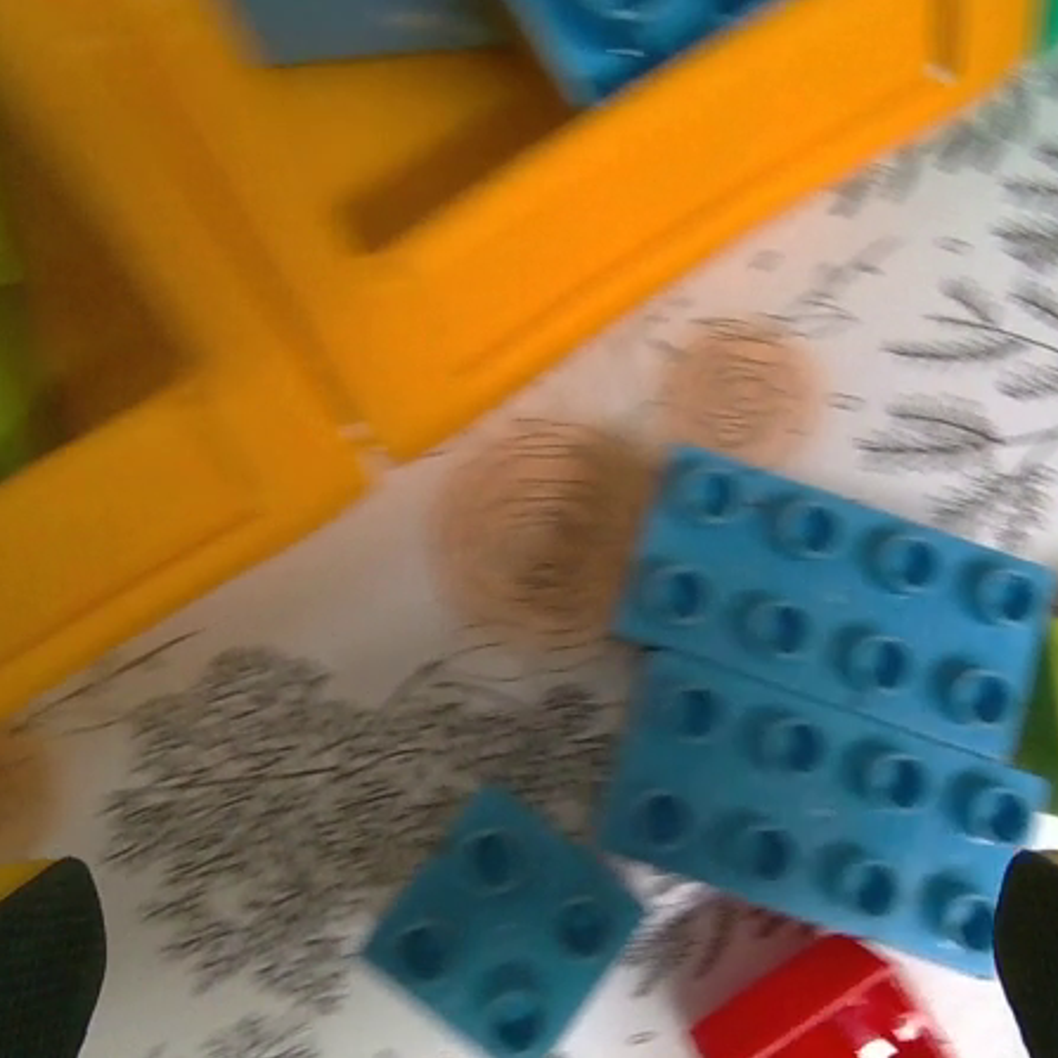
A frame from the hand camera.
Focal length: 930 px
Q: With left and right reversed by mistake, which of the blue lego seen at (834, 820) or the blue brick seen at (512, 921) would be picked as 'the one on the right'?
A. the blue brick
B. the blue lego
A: A
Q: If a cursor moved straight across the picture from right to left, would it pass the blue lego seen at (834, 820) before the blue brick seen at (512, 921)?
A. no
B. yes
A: B
